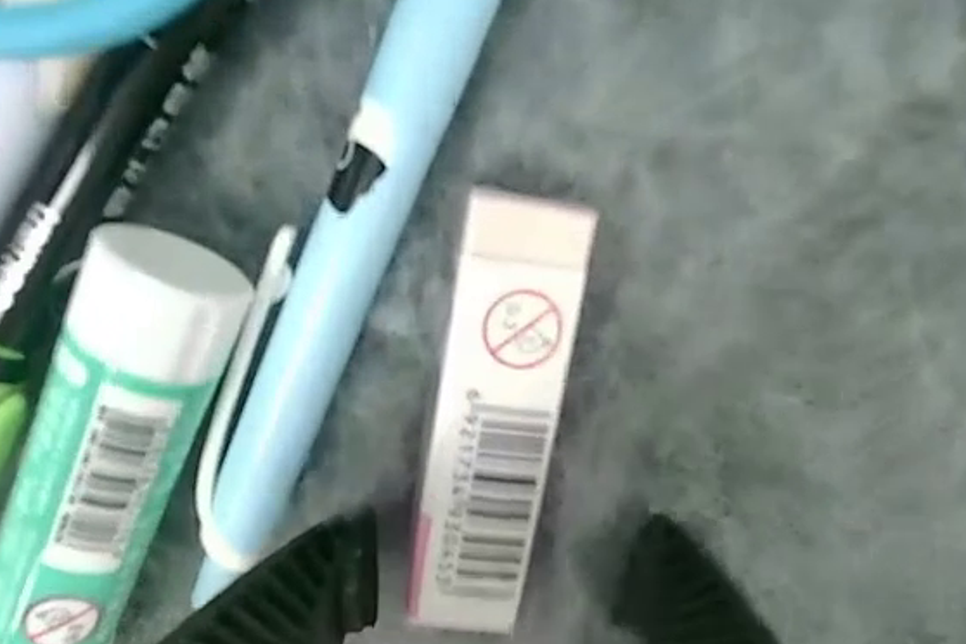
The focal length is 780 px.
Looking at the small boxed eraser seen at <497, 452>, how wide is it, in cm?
1.7
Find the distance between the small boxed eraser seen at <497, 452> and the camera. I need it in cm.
10.8
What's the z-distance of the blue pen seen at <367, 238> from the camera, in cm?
9.6
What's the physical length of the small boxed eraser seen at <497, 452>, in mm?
64
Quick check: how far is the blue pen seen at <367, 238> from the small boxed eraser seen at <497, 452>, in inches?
1.3
